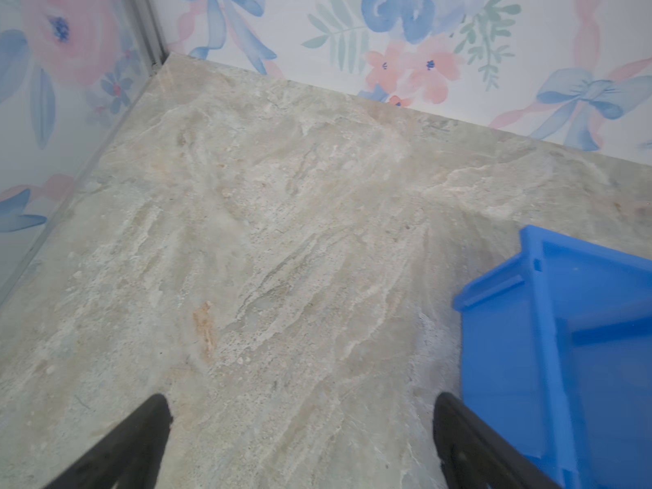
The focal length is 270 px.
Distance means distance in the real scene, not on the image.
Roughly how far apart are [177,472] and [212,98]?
44.0 centimetres

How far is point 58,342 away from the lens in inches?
9.45

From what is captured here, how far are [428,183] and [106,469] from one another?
16.70 inches

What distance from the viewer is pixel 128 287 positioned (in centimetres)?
27.4

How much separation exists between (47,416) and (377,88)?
569mm

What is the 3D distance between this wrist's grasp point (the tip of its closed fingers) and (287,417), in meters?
0.19

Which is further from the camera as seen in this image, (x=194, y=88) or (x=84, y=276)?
(x=194, y=88)

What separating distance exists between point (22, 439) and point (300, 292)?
0.27m

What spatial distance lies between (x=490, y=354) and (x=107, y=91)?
1.935 feet

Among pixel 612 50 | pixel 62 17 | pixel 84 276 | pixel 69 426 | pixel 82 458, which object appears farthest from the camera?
pixel 612 50

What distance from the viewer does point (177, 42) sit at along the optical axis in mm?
456

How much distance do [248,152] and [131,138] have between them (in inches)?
6.30

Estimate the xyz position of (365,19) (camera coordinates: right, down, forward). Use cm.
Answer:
(5.4, -30.0, 40.3)

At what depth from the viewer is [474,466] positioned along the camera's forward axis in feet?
0.25

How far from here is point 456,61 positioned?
433 millimetres

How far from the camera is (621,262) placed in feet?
0.82

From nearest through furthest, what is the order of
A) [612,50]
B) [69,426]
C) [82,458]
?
[82,458] → [69,426] → [612,50]

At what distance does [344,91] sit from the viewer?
0.47 meters

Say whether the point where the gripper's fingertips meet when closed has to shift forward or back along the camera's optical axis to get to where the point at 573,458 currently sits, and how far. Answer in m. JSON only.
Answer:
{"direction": "forward", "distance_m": 0.082}

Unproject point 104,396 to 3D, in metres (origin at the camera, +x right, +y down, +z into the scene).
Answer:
(-0.201, 0.129, 0.229)

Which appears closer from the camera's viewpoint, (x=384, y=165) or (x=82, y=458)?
(x=82, y=458)

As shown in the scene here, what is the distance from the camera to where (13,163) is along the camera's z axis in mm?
282

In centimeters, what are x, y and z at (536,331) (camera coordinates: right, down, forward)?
(15.1, 5.9, 21.2)

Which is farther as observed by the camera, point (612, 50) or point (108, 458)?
point (612, 50)

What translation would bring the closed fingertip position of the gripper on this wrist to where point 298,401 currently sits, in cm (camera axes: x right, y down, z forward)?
(-1.8, 8.8, 16.5)

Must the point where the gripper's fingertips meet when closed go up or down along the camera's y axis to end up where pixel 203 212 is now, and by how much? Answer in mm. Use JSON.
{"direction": "up", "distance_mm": 90}

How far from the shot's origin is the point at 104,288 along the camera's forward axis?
269 millimetres
